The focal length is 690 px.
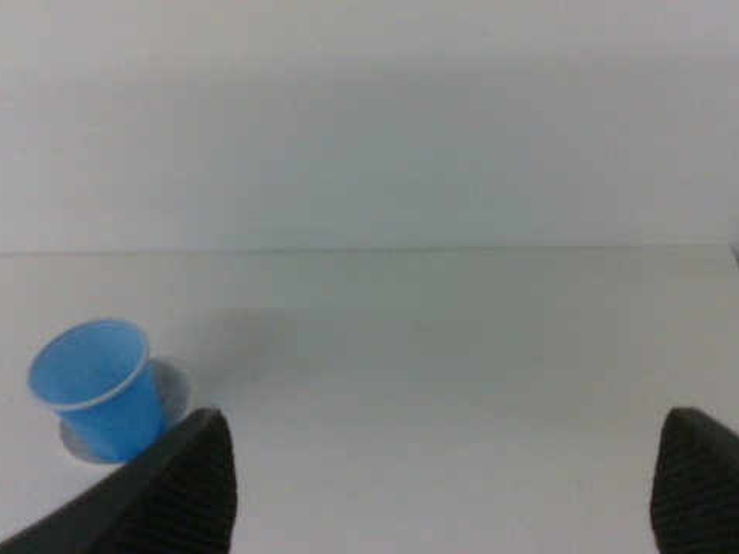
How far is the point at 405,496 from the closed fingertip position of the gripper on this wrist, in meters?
0.337

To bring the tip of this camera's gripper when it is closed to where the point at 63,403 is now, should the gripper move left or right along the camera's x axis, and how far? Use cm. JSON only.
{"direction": "left", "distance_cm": 19.7}

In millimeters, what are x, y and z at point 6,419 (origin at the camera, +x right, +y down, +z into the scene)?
(-262, 103, 517)

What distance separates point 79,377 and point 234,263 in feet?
0.643

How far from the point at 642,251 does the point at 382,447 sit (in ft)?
0.947

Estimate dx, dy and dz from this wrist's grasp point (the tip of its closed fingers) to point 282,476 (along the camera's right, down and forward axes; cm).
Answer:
(-6.9, 9.8, 33.9)

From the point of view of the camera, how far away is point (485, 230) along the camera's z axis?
23.33 inches

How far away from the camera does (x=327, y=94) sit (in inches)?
20.31

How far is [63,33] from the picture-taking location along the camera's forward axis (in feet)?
1.635

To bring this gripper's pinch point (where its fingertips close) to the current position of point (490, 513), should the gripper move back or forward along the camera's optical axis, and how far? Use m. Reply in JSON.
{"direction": "forward", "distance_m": 0.307}

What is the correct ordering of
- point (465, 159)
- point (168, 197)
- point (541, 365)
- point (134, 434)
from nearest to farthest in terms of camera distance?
point (134, 434) → point (541, 365) → point (465, 159) → point (168, 197)

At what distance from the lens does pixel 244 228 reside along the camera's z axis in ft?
2.002

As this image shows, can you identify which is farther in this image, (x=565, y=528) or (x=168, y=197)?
(x=168, y=197)

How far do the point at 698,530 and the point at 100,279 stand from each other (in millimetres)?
596

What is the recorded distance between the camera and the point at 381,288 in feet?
1.909

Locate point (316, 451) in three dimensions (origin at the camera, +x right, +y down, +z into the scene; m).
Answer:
(-0.036, 0.118, 0.469)

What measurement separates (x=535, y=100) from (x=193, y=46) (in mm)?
247

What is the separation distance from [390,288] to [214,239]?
165 millimetres

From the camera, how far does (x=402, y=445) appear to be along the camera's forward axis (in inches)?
18.37

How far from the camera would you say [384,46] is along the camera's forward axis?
0.487 m

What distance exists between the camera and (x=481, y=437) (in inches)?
18.35

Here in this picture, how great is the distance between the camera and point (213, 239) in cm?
62.1

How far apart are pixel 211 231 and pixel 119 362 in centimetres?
18.1

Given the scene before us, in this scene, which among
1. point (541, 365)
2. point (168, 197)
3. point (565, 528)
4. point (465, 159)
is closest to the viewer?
point (565, 528)

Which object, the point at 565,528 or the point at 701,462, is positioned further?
the point at 565,528

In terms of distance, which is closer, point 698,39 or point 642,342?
point 698,39

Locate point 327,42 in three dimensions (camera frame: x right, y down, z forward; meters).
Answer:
(-0.029, -0.164, 0.488)
